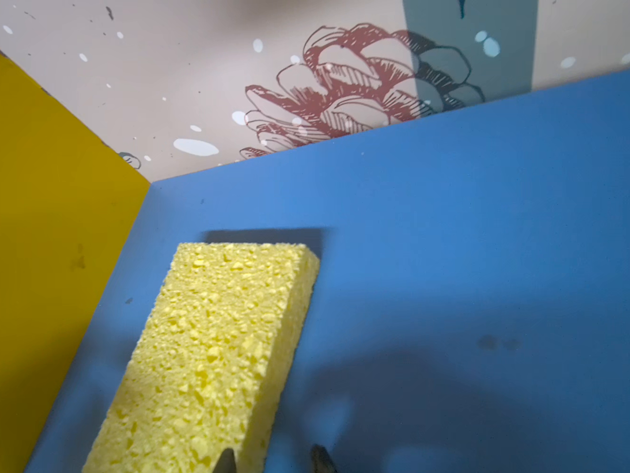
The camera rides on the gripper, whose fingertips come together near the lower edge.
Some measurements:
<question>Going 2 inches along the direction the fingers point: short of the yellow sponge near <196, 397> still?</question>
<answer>no</answer>
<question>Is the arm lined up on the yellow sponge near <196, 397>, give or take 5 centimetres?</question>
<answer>yes</answer>
